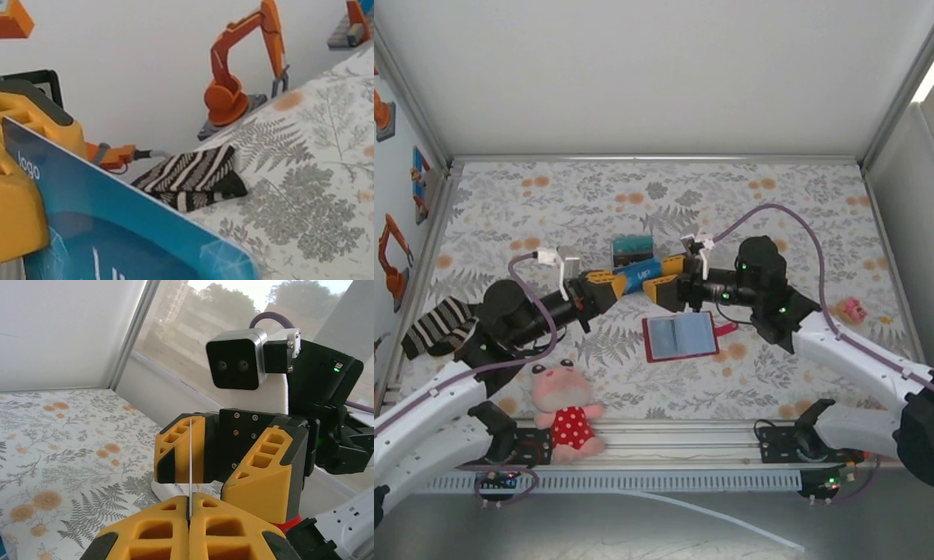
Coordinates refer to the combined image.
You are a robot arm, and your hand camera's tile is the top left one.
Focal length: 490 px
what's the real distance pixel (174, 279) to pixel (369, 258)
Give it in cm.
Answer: Roughly 38.3 centimetres.
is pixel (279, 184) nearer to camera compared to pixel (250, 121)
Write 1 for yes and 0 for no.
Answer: 1
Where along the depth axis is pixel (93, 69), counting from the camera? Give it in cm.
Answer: Roughly 68.1 centimetres.
